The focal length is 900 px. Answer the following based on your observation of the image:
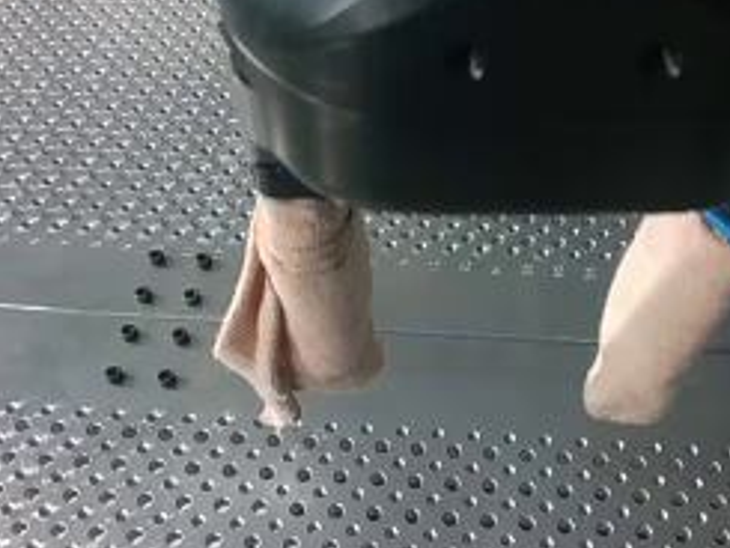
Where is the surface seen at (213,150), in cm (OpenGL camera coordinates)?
(-10.7, 8.8, -65.9)

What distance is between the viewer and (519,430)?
490 millimetres

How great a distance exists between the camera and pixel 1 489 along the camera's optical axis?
49.4 centimetres

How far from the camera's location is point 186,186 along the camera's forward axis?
2.081 ft

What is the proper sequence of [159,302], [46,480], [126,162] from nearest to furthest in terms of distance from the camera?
[46,480] < [159,302] < [126,162]

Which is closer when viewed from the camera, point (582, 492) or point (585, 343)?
point (582, 492)

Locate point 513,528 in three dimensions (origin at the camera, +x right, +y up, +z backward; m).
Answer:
(0.076, -0.130, -0.454)

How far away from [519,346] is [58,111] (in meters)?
0.392

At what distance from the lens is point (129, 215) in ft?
2.025

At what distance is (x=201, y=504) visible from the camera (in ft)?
1.570

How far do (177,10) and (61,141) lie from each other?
0.569 ft

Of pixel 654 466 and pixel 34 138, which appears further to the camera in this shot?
pixel 34 138

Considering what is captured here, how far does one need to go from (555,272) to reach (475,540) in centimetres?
18.2

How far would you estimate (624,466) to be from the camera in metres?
0.471

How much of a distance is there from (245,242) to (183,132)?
12.5cm

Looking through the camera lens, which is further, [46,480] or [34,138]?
[34,138]

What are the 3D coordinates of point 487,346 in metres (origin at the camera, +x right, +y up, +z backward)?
(0.071, -0.043, -0.524)

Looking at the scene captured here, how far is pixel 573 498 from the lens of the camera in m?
0.462

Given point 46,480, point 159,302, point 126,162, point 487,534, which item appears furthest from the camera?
point 126,162

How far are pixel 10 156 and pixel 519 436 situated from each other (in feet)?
1.351

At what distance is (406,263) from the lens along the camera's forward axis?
0.570 meters

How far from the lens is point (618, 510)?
0.457 metres

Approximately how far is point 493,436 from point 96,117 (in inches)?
15.29
